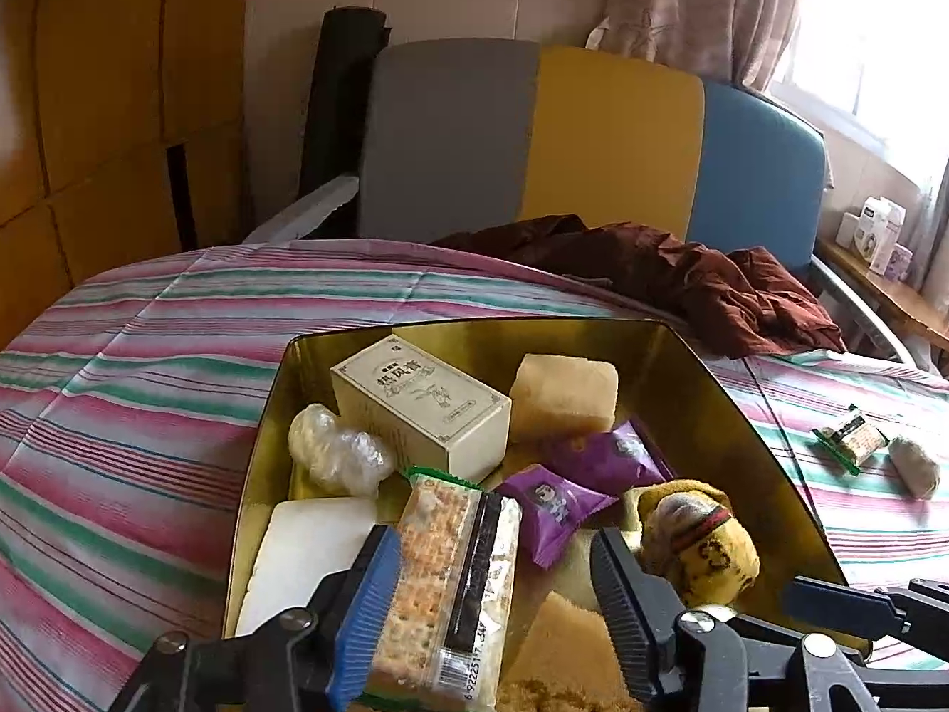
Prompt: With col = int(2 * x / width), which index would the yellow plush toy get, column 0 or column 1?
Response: column 1

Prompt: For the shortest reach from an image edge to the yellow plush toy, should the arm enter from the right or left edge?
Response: right

